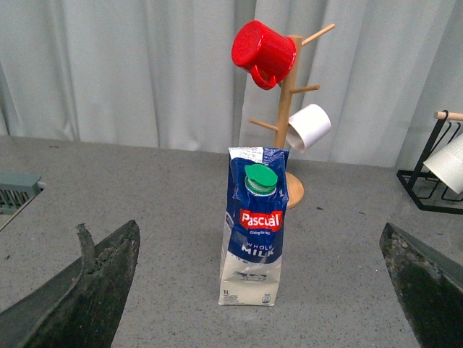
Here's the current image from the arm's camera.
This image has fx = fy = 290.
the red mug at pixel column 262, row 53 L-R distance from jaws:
right by 33 millimeters
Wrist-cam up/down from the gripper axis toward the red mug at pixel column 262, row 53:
up
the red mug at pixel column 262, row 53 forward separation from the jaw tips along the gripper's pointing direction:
347 millimeters
